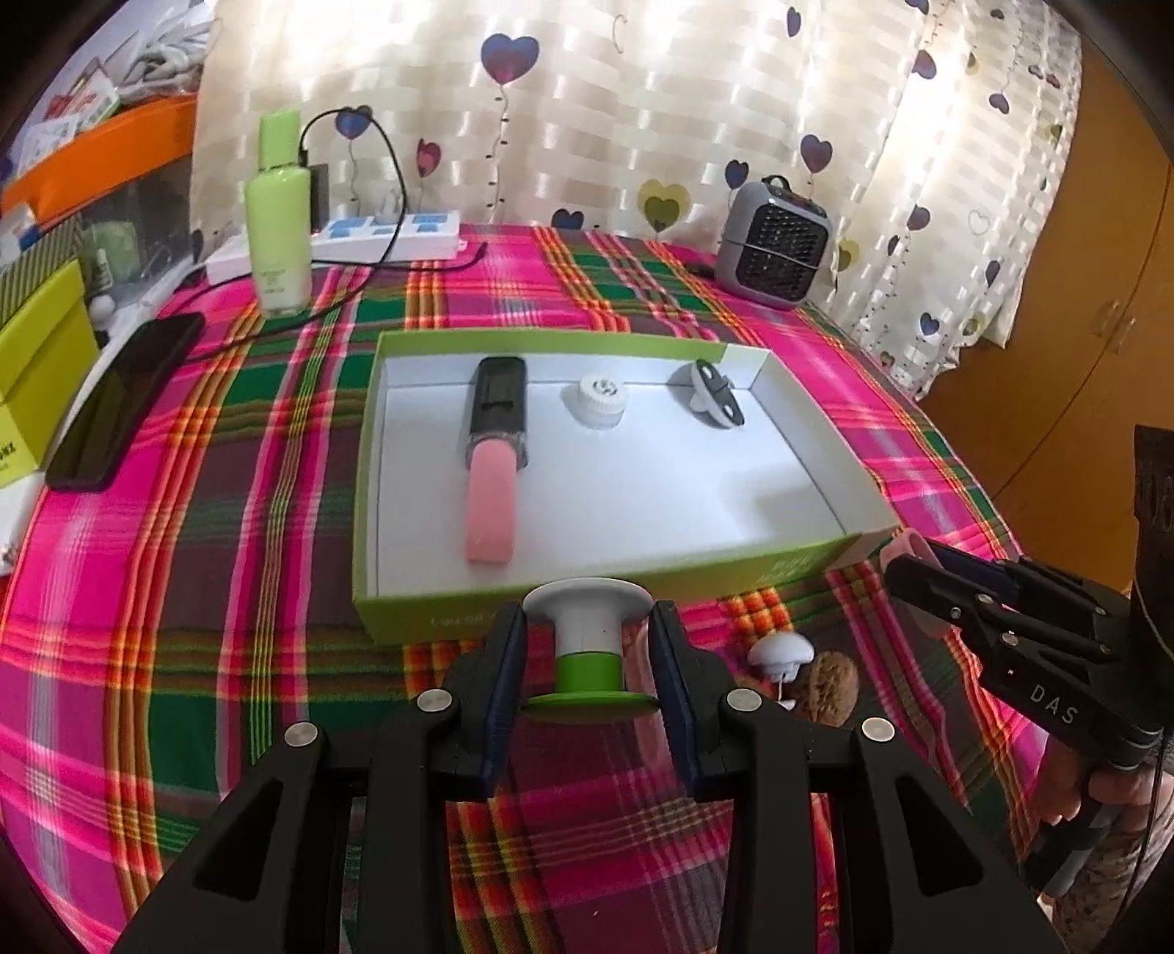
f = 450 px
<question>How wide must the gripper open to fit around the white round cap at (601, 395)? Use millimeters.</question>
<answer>25 mm</answer>
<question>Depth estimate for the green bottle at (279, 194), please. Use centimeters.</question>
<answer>19 cm</answer>
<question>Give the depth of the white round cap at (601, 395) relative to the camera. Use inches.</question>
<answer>9 in</answer>
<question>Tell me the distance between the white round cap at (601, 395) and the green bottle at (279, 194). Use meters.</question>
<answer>0.25 m</answer>
